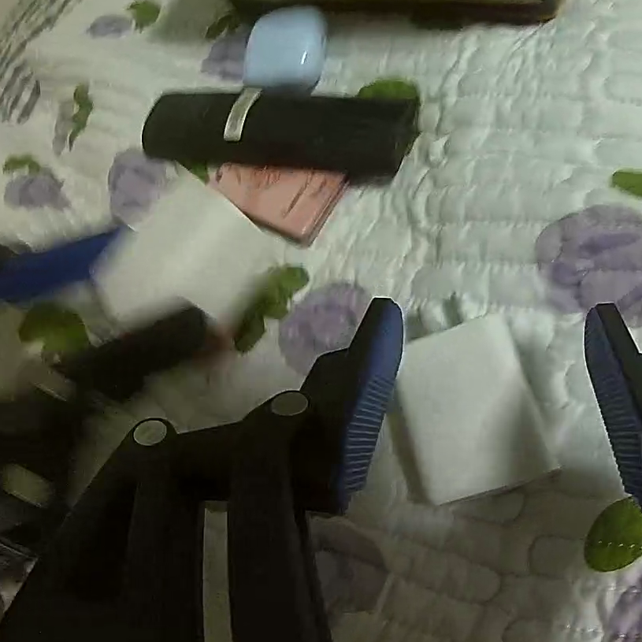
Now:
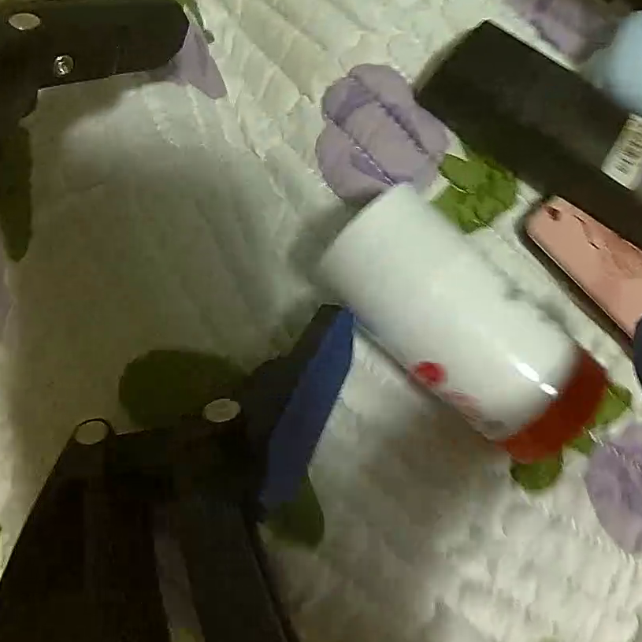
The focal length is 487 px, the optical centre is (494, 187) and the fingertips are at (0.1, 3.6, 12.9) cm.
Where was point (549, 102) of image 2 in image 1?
[192, 117]
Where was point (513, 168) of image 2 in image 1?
[204, 161]
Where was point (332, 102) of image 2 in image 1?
[110, 181]
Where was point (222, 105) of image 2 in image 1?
[69, 212]
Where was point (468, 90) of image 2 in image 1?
[158, 136]
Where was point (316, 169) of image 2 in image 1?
[110, 218]
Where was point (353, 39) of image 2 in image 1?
[114, 144]
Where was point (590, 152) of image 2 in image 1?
[219, 131]
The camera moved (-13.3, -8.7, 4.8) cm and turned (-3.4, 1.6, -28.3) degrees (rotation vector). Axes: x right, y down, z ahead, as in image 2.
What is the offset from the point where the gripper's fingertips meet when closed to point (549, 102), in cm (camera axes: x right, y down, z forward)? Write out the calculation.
Match in image 1: (192, 117)
Lens distortion: too large to triangulate
Depth by eye ~ 15.0 cm
Right of the camera = (x - centre x) * depth / focal length = (549 - 494) * 15.0 / 487 = 1.7 cm
Down from the camera = (y - centre y) * depth / focal length = (102 - 187) * 15.0 / 487 = -2.6 cm
Offset = (right, down, depth) - fingertips = (1.7, -2.6, 15.0) - (0.1, 3.6, 12.9) = (1.6, -6.2, 2.1) cm
Would the fingertips close on that exact spot? no
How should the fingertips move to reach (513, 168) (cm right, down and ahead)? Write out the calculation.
Match in image 1: (204, 161)
Lens distortion: too large to triangulate
Depth by eye ~ 15.6 cm
Right of the camera = (x - centre x) * depth / focal length = (513 - 494) * 15.6 / 487 = 0.6 cm
Down from the camera = (y - centre y) * depth / focal length = (168 - 187) * 15.6 / 487 = -0.6 cm
Offset = (right, down, depth) - fingertips = (0.6, -0.6, 15.6) - (0.1, 3.6, 12.9) = (0.5, -4.2, 2.7) cm
Would the fingertips close on that exact spot? no
